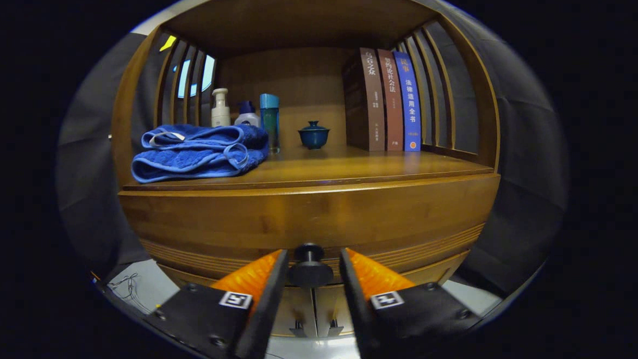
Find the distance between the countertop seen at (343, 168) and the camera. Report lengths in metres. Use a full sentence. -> The depth of the countertop seen at (343, 168) is 0.186 m.
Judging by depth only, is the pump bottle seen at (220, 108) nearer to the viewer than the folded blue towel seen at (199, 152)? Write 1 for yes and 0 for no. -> 0
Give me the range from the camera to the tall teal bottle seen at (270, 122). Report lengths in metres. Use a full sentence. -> The tall teal bottle seen at (270, 122) lies at roughly 0.325 m from the camera.
